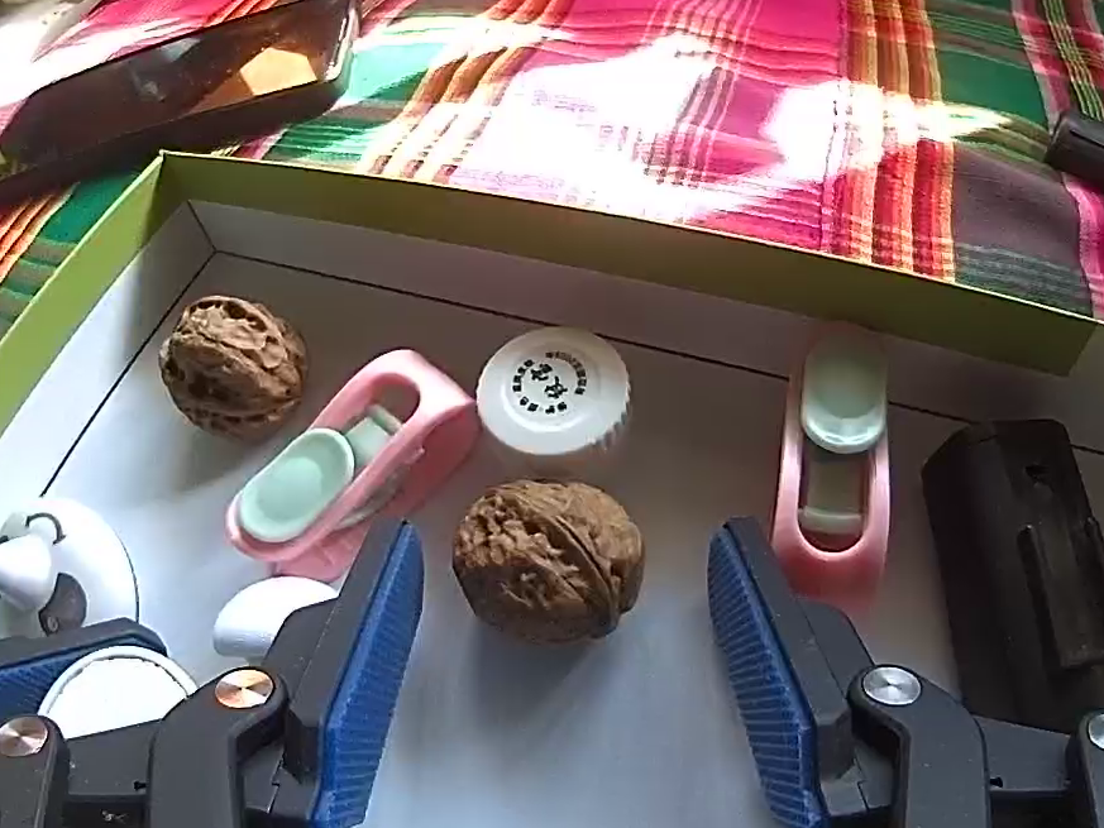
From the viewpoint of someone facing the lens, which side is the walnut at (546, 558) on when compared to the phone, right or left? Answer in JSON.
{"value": "left"}

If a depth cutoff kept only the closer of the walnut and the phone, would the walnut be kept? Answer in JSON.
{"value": "yes"}

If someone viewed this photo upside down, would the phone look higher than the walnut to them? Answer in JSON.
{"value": "no"}

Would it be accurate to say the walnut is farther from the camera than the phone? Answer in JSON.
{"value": "no"}

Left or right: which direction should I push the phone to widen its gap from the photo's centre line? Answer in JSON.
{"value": "left"}

